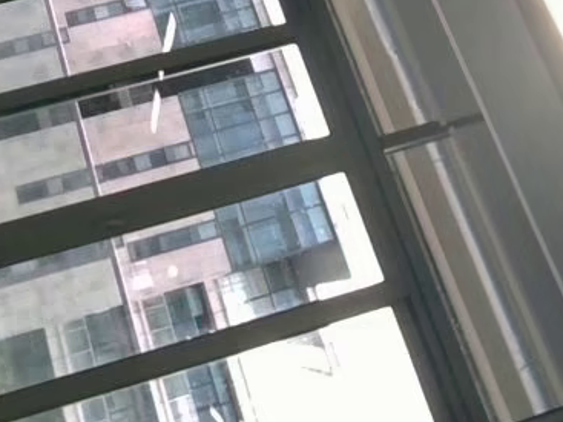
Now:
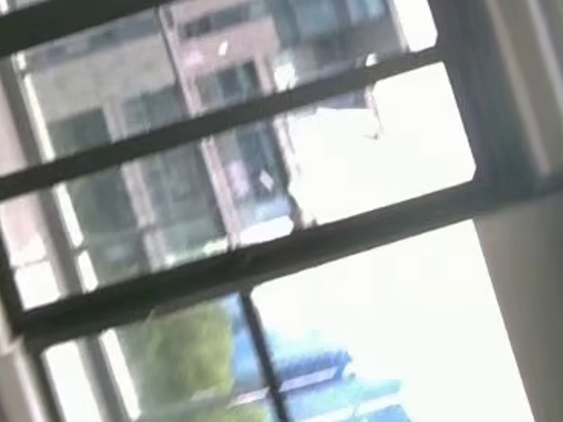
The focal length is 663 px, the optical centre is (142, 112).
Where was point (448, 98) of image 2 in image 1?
[397, 336]
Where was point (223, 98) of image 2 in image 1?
[171, 324]
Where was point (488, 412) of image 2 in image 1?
out of view
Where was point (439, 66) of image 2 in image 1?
[386, 307]
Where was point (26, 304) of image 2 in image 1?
out of view
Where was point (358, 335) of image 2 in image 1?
out of view
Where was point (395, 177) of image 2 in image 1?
out of view
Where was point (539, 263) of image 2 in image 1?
out of view
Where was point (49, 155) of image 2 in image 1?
out of view
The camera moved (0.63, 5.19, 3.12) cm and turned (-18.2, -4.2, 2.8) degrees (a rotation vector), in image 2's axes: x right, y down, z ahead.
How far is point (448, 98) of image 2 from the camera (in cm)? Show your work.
Same point in image 1: (397, 336)
Lens distortion: small
Without the rotation = (397, 336) rotated by (18.2, 4.2, -2.8) degrees = (445, 107)
Disparity in y = 107 - 98 = 9 px, too small to triangulate
Estimated depth ≈ 263.6 cm
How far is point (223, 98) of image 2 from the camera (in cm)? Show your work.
Same point in image 1: (171, 324)
Lens distortion: small
Without the rotation = (171, 324) rotated by (18.2, 4.2, -2.8) degrees = (223, 104)
Disparity in y = 104 - 98 = 6 px, too small to triangulate
Estimated depth ≈ 274.1 cm
